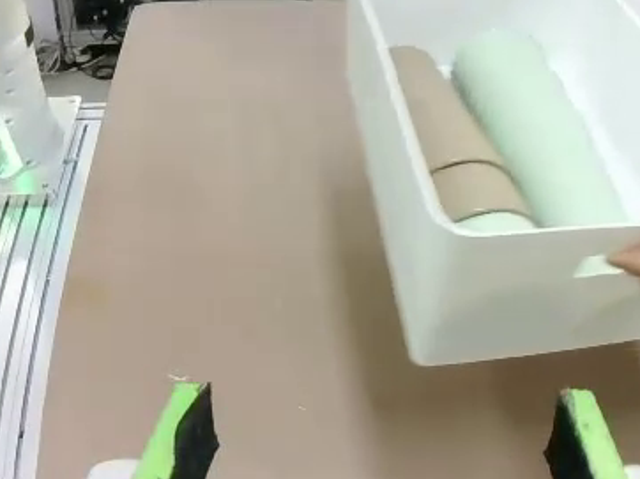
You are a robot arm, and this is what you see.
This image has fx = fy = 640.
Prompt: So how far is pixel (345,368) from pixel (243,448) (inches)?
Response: 4.6 inches

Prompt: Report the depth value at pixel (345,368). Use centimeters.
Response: 54.7 centimeters

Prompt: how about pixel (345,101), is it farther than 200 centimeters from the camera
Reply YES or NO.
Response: NO

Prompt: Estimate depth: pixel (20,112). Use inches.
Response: 32.6 inches

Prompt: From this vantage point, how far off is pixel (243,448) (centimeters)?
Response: 48.9 centimeters

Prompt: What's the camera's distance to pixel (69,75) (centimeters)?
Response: 226.7 centimeters

